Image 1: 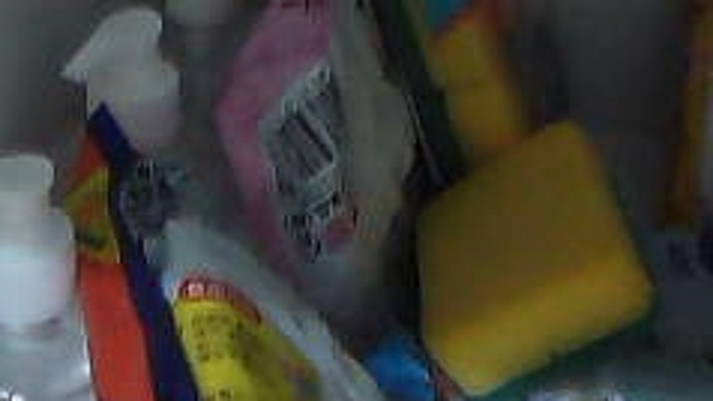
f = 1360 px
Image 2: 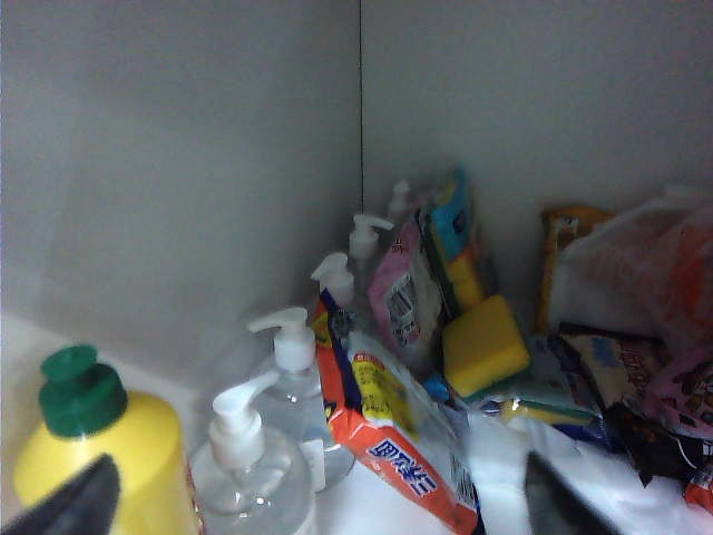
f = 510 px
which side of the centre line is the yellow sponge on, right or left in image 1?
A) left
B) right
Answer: B
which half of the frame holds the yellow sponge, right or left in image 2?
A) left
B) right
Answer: B
